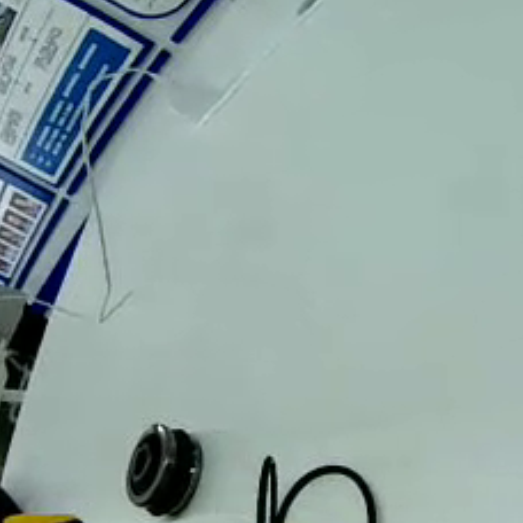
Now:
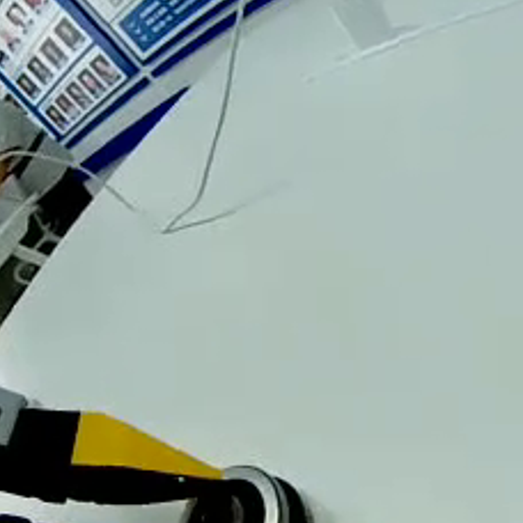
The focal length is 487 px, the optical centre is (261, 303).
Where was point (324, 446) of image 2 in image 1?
[204, 399]
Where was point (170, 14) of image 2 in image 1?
[64, 134]
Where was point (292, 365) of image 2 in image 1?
[182, 363]
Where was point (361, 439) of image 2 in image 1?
[220, 384]
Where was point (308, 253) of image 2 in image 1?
[182, 289]
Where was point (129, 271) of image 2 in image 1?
[85, 360]
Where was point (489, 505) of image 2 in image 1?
[284, 382]
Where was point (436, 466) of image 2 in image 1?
[257, 376]
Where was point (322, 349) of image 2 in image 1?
[195, 345]
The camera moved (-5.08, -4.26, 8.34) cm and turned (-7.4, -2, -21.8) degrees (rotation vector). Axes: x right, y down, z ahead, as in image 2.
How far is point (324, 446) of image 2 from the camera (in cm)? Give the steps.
In image 1: (204, 399)
Lens distortion: small
Without the rotation = (204, 399) rotated by (7.4, 2, 21.8) degrees = (202, 312)
Shift in y = 312 − 446 = -134 px
Pixels from centre = 312 − 303 = 9 px
Depth = (focal length × move down − pixels from centre × move ahead) / shift = (487 × (-4.26) − 9 × 8.34) / (-134) = (-2074.62 − 75.06) / (-134) = -2149.68 / (-134) = 16.0 cm
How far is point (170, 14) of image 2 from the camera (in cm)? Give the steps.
In image 1: (64, 134)
Lens distortion: too large to triangulate
Estimated depth ≈ 223.4 cm
